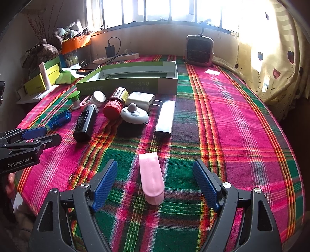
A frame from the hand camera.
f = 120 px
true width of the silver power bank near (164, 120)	21 millimeters
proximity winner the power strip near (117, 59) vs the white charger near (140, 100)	The white charger
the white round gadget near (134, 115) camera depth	156 millimeters
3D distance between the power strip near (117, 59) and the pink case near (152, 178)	617 millimeters
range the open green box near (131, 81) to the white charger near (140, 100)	63 millimeters
